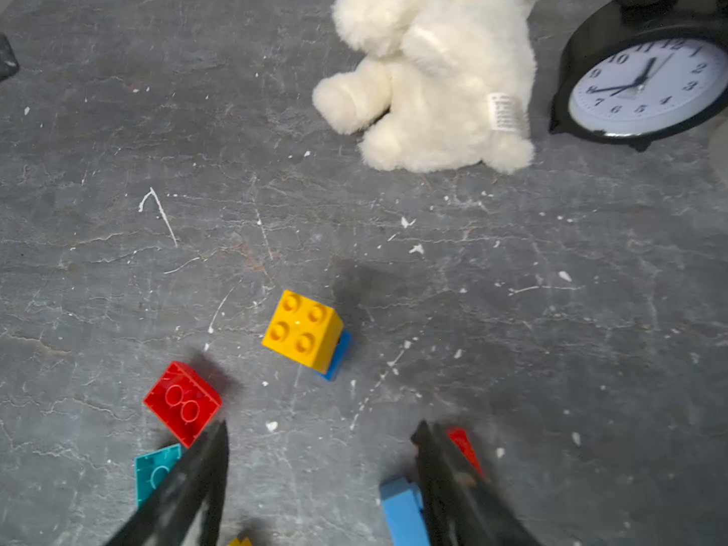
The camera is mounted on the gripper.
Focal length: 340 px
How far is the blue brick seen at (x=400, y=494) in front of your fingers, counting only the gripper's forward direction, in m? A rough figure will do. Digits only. 0.05
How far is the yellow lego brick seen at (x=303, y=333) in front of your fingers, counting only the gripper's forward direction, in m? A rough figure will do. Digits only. 0.08
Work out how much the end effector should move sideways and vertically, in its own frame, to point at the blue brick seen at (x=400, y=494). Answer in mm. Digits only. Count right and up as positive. (42, -121)
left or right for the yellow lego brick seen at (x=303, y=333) left
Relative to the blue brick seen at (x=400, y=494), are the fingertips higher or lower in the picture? higher
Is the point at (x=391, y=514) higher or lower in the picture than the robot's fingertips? lower
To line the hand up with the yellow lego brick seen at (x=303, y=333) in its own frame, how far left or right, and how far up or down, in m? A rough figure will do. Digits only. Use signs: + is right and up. (-0.01, -0.03)
